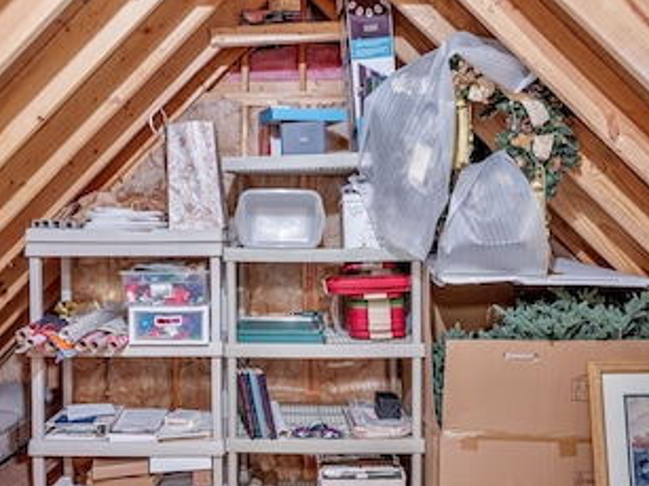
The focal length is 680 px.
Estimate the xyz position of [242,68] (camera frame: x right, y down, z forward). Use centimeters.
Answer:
(-39, -81, 323)

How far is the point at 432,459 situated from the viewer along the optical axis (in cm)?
257

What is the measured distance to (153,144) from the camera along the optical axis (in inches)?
127

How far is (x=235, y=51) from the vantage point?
318 cm

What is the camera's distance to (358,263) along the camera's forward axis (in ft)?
9.22

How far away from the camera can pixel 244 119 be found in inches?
126

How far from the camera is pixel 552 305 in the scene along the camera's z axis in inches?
103

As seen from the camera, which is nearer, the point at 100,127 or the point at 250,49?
the point at 100,127

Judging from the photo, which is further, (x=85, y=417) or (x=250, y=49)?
(x=250, y=49)

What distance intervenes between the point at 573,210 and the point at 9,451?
3.02 metres

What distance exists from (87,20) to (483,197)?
140 centimetres

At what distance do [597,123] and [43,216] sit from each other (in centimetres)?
218

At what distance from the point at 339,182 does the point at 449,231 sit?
2.86 feet

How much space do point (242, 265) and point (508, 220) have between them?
1285 mm

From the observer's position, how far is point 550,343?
2.49 metres

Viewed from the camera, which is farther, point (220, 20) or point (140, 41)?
point (220, 20)

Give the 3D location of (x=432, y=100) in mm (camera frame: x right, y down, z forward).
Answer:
(349, -469, 2336)

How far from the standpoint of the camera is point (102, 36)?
2.05 metres

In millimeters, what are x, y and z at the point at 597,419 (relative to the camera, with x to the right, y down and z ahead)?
(931, 611, 2418)

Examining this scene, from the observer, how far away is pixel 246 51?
126 inches

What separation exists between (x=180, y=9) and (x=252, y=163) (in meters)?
0.61
